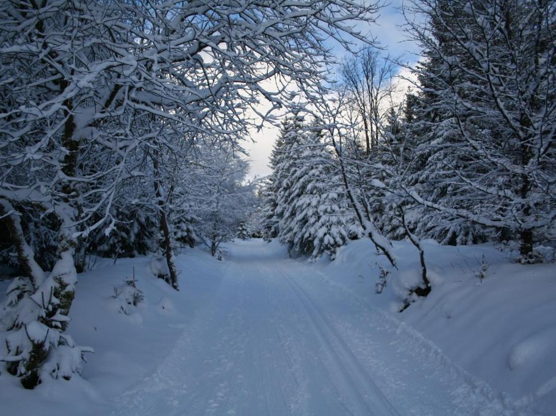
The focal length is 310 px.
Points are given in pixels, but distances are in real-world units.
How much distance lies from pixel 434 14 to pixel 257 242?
167 feet

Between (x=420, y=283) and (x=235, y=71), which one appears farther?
(x=420, y=283)

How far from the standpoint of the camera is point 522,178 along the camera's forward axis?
5952mm

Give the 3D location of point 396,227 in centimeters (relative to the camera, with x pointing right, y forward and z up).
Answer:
(791, 2125, -131)

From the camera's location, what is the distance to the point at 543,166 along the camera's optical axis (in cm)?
593

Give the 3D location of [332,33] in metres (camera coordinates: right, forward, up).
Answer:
(0.81, 4.67, 2.58)

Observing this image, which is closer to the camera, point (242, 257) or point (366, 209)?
point (366, 209)

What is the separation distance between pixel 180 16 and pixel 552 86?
5.84 meters

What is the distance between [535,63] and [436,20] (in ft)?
6.18

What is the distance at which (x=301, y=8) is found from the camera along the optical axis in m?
4.49

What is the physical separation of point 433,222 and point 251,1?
570cm

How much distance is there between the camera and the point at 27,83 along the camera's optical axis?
4402 millimetres

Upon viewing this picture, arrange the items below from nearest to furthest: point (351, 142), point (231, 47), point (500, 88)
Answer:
point (231, 47), point (500, 88), point (351, 142)

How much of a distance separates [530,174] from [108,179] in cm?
794

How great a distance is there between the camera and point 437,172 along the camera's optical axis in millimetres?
6151

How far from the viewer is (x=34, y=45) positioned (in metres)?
3.19

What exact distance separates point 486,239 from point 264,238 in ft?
77.0

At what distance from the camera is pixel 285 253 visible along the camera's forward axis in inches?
1111

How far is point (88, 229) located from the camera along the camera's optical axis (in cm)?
318

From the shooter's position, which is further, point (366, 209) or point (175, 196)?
point (175, 196)

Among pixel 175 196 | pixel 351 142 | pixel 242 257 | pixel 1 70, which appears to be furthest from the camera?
pixel 242 257

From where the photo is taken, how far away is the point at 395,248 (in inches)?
500

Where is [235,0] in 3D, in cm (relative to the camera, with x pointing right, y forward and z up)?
(-53, 385, 256)
